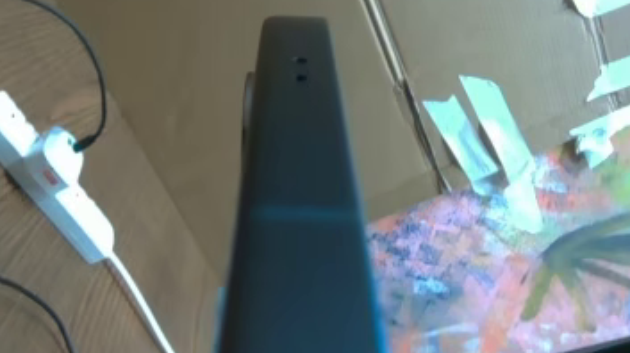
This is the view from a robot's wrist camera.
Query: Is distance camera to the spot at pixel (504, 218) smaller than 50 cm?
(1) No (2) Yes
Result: 1
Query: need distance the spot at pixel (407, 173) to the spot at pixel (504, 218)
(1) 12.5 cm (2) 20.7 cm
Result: 2
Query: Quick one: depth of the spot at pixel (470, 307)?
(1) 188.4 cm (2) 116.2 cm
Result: 2
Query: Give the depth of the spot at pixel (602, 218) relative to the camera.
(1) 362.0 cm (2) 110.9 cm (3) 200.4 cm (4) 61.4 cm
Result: 2
